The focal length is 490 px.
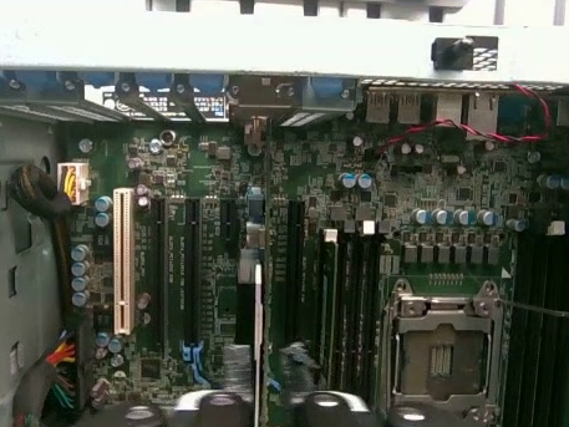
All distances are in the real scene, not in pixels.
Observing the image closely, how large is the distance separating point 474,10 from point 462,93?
8.2 cm

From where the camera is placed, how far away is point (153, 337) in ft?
0.968

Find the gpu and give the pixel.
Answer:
[257,331]

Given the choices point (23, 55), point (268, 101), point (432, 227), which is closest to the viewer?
point (23, 55)

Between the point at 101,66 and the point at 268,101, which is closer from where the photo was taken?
the point at 101,66

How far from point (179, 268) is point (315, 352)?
0.099 meters

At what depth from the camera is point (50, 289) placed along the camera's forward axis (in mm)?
274

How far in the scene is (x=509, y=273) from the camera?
12.50 inches

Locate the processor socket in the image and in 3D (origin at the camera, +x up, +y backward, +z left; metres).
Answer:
[441, 349], at (-0.085, -0.316, -0.098)

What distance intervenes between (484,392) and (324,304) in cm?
12.3

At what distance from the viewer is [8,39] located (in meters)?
0.132

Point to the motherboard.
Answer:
(221, 193)

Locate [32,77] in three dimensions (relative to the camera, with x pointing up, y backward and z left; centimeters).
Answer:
(4.7, -16.2, 8.7)

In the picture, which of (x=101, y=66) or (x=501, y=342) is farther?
(x=501, y=342)

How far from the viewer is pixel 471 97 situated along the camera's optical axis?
272 mm

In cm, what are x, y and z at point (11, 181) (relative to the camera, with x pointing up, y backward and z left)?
(1.5, -22.0, 12.9)

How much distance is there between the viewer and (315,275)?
11.89 inches

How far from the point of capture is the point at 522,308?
0.976ft

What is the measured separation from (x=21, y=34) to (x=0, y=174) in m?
0.101

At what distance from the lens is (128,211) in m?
0.274
